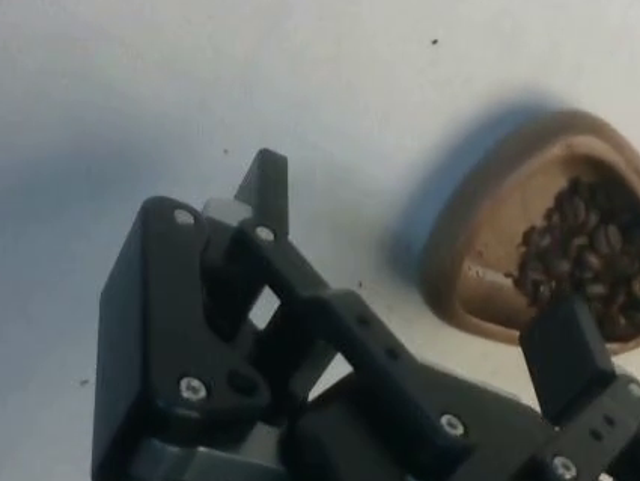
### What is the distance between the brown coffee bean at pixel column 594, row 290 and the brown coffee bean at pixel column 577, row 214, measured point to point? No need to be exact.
1 inch

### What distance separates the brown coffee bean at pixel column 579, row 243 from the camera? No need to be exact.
12 inches

